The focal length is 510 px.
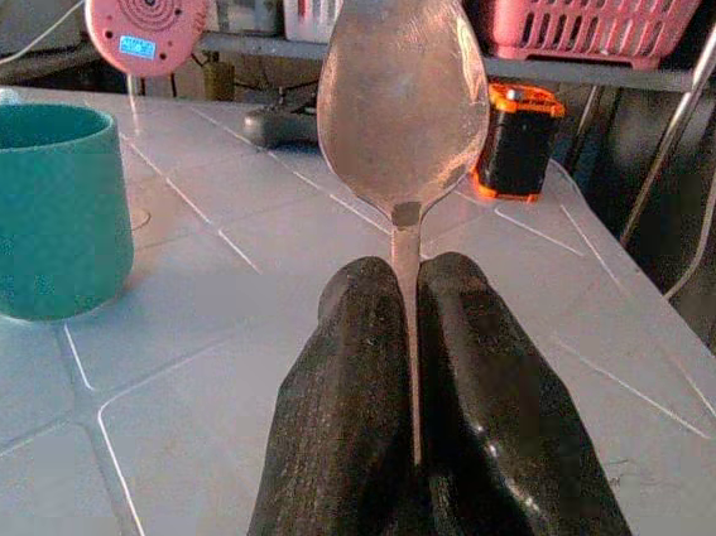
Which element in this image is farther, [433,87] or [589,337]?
[589,337]

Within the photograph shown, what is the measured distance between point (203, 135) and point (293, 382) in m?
0.506

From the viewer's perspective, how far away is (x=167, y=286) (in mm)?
286

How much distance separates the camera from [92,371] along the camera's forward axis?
22.6cm

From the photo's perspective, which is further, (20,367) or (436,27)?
(20,367)

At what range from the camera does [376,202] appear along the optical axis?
12.1 cm

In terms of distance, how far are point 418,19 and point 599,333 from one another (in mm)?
233

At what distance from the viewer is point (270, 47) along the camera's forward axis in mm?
634

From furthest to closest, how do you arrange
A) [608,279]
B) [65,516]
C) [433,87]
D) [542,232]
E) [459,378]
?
[542,232], [608,279], [65,516], [433,87], [459,378]

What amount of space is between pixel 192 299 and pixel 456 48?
209mm

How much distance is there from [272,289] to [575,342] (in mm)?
173

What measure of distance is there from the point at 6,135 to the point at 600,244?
392mm

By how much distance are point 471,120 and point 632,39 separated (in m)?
0.623

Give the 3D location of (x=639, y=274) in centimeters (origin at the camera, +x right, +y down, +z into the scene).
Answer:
(19.7, 0.4, 35.4)

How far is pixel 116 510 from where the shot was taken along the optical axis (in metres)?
0.174

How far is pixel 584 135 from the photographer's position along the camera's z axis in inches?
36.36

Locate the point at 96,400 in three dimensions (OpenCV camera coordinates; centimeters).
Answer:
(-10.9, 5.5, 21.3)

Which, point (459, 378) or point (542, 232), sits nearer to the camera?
point (459, 378)

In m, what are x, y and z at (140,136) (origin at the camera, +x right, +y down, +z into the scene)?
(-0.223, -0.135, 0.513)

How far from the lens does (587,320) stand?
0.301 metres

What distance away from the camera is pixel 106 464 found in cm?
18.8

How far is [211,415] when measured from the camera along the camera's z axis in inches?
8.32

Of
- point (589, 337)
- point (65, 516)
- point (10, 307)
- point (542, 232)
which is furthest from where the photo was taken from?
point (542, 232)
